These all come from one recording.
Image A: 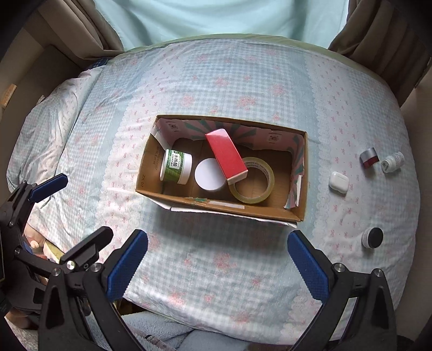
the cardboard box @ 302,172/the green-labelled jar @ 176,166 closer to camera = the cardboard box
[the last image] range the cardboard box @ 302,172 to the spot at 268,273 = 22.8 centimetres
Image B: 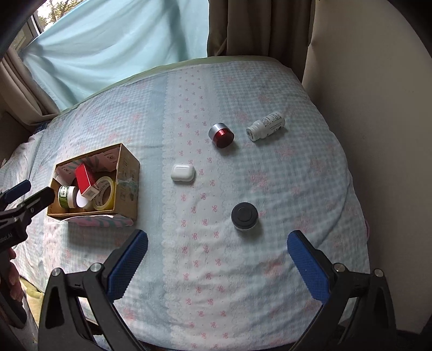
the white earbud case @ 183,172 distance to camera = 39.2 centimetres
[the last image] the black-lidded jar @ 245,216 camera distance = 31.5 centimetres
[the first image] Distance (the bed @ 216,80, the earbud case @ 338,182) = 44.4 centimetres
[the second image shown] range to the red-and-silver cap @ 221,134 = 38.7 centimetres
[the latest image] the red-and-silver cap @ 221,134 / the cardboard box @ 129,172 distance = 24.5 centimetres
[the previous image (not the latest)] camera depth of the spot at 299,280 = 30.0 centimetres
